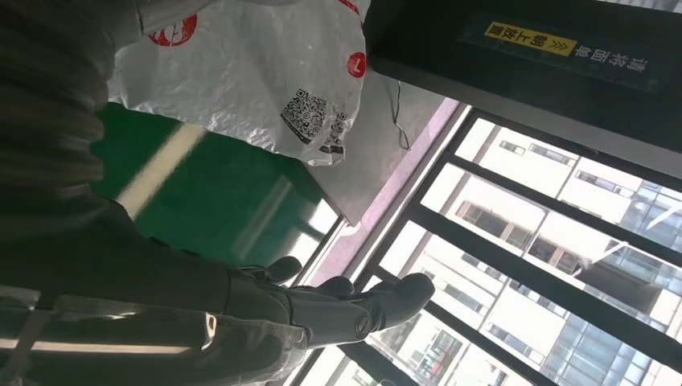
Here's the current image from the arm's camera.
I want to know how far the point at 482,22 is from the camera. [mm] 323 mm
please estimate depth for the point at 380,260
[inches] 72.7 in
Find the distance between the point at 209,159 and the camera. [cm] 32.4 cm
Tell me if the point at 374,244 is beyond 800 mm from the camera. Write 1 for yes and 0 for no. 1
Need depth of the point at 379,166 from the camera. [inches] 21.2 in
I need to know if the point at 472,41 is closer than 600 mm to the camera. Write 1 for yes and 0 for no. 1
